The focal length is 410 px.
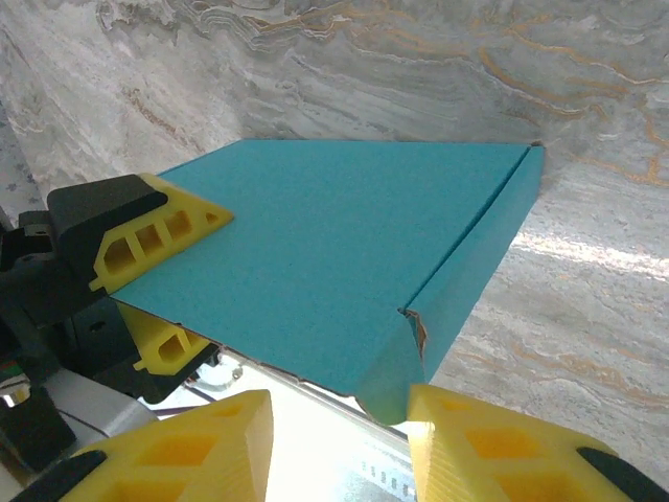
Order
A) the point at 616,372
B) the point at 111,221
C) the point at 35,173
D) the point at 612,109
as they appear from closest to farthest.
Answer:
the point at 111,221
the point at 612,109
the point at 616,372
the point at 35,173

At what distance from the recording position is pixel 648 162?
6.46 inches

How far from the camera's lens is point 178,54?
0.977 feet

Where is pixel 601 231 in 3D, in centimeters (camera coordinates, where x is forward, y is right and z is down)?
(18.5, 12.1, -0.9)

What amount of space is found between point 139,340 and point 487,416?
0.128 m

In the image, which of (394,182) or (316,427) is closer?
(394,182)

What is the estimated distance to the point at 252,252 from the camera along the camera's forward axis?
0.140 metres

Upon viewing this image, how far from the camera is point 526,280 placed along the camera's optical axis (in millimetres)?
216

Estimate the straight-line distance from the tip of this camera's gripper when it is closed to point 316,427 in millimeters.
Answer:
345

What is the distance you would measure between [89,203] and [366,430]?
0.988ft

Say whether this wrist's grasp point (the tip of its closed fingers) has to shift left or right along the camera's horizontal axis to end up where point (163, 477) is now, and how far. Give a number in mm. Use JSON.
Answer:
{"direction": "left", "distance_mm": 26}

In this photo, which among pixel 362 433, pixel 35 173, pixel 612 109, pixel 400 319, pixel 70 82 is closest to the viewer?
pixel 400 319

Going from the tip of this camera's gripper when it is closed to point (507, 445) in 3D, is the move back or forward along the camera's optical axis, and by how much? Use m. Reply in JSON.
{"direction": "back", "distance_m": 0.022}

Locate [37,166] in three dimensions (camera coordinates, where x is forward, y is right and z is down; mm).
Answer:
(552, -408, -116)

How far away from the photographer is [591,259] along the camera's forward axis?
0.192m

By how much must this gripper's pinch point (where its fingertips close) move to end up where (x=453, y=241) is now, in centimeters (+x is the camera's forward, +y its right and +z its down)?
(3.0, 3.4, -3.9)

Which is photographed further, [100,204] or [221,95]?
[221,95]

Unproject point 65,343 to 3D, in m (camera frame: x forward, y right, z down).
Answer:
(0.151, -0.101, 0.034)

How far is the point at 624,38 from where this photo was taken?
0.153 m

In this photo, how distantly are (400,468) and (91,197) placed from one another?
0.328m

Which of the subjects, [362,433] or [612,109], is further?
[362,433]

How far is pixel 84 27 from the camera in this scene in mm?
352

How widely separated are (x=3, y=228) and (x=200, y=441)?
0.125 m

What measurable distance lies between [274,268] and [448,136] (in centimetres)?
12.7

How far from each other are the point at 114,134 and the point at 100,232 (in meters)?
0.320

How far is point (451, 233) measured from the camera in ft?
0.415

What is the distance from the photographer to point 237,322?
0.356 ft
